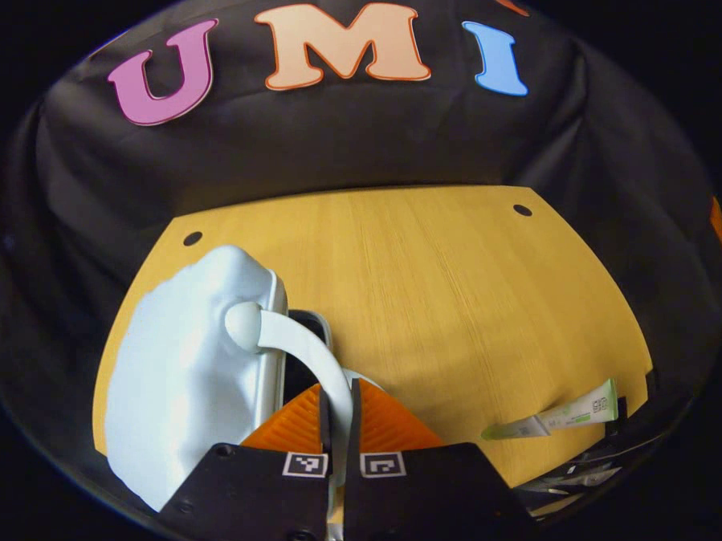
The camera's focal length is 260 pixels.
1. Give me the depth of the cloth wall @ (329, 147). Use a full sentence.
The distance between the lens and the cloth wall @ (329, 147) is 51.0cm.
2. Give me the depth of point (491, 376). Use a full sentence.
The distance between the lens and point (491, 376) is 31.5cm.
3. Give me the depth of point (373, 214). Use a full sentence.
The distance between the lens and point (373, 214) is 56.8cm.
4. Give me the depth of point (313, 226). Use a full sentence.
The distance between the lens and point (313, 226) is 55.1cm.
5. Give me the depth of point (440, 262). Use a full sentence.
The distance between the lens and point (440, 262) is 47.0cm.
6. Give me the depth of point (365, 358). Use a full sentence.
The distance between the lens and point (365, 358) is 34.7cm.
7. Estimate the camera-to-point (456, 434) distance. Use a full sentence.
Point (456, 434) appears at a camera distance of 25.9cm.
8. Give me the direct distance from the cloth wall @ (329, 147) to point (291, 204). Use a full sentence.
Point (291, 204) lies at a distance from the cloth wall @ (329, 147) of about 18.9cm.
